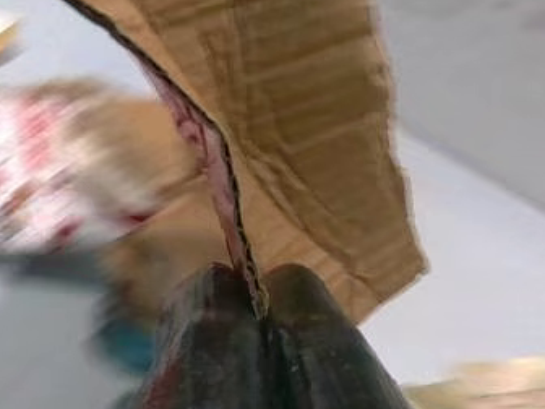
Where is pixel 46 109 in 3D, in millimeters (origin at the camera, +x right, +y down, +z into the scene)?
(-93, -39, 261)

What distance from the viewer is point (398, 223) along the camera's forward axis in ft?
0.50

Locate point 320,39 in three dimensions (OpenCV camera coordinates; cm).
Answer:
(0.9, -3.3, 13.9)

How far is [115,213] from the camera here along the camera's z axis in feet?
0.77

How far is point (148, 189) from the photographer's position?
0.806 ft

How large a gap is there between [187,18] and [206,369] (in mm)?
83

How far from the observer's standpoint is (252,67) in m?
0.14

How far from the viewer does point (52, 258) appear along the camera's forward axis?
22.5 centimetres

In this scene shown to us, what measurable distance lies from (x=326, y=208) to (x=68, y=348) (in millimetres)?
101

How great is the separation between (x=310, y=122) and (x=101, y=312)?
115 mm

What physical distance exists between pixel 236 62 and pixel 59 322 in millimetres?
114

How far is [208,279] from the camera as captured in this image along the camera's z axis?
3.75 inches

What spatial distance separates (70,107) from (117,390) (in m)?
0.13

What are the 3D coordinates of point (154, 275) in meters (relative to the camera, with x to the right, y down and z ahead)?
(-0.034, 0.020, 0.186)

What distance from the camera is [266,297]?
8.8 cm

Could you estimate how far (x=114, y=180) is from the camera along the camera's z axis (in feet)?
0.81

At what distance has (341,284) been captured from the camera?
14.9 cm
